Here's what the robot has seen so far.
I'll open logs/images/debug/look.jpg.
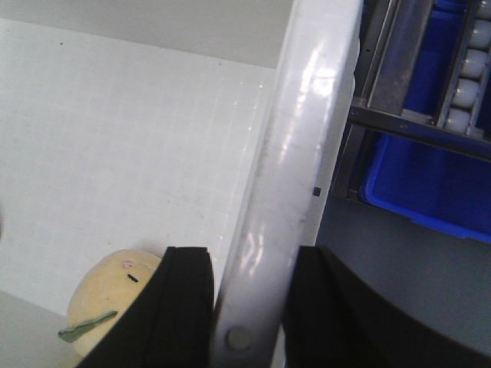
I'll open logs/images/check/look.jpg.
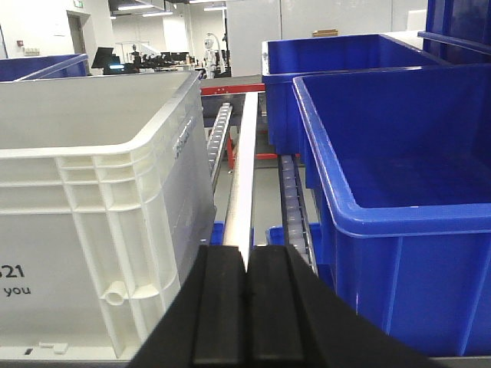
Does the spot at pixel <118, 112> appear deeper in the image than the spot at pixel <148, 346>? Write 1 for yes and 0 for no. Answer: 1
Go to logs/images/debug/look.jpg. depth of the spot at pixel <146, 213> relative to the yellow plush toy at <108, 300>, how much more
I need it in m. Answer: 0.080 meters
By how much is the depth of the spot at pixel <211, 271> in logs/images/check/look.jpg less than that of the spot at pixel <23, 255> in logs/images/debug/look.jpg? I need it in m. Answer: 0.270 meters
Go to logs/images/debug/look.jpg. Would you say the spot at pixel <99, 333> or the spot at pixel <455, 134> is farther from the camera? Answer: the spot at pixel <455, 134>
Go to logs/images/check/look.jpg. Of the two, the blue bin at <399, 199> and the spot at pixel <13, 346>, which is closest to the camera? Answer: the spot at pixel <13, 346>
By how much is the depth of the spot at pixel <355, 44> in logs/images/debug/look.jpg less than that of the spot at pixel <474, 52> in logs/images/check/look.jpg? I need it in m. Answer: 0.613 meters
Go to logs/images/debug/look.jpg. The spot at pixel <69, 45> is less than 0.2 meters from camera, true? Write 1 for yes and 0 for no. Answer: 0
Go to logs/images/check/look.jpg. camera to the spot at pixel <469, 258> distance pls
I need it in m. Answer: 0.290 meters
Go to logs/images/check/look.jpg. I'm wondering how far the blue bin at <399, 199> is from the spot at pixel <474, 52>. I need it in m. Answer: 0.340 meters
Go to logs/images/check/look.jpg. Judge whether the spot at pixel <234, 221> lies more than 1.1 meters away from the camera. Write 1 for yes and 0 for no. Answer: 0
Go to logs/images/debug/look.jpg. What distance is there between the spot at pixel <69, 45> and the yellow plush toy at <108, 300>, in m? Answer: 0.248 meters
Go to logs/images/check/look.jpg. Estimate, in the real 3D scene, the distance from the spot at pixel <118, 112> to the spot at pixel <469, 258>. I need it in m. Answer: 0.468 meters
